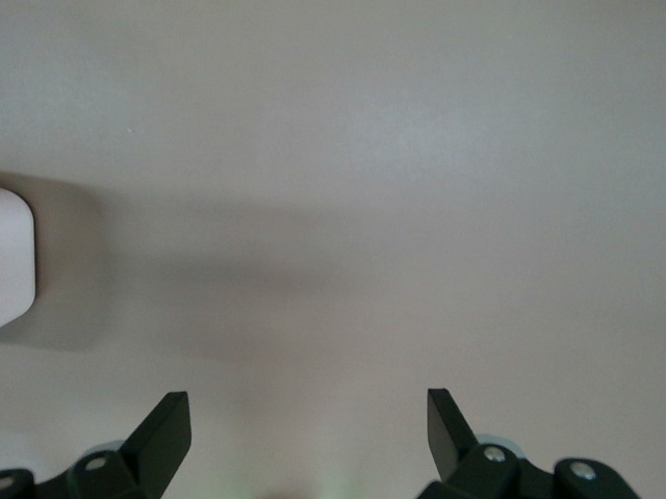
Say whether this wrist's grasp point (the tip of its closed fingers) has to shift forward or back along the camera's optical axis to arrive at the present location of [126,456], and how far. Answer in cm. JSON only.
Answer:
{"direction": "back", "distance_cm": 5.2}

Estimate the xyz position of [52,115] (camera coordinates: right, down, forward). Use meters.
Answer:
(-0.394, -0.188, 0.555)

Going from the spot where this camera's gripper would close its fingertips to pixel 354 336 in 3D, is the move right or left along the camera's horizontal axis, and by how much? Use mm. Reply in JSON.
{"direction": "right", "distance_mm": 39}

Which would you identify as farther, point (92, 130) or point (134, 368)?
point (134, 368)

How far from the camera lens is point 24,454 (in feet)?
2.220

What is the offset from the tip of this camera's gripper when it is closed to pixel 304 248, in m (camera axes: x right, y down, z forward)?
(-0.034, -0.063, 0.419)

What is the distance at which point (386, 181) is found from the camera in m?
0.558

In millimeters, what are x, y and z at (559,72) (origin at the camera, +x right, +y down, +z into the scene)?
(291, -233, 519)

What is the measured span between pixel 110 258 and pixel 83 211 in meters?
0.077

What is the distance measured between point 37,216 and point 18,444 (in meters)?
0.398

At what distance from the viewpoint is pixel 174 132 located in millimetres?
555

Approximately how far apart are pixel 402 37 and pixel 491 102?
14.5 cm

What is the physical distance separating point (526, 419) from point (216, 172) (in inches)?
23.73

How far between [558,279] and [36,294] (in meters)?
0.782

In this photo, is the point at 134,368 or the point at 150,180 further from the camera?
the point at 134,368

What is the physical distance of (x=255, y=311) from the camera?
0.607 m

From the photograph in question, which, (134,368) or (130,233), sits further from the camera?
(134,368)

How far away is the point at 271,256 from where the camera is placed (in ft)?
1.927

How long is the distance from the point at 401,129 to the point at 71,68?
454 millimetres

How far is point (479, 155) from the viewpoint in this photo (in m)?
0.546

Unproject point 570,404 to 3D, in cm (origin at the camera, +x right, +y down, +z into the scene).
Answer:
(36.6, 24.0, 62.0)

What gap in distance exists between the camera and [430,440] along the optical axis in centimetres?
15.7

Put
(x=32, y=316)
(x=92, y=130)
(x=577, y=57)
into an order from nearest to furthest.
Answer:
(x=577, y=57) → (x=92, y=130) → (x=32, y=316)

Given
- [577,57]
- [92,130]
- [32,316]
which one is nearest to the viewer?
[577,57]

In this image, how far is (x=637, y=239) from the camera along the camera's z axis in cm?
56.1

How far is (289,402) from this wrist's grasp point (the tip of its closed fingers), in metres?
0.512

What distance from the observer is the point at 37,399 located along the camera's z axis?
25.72 inches
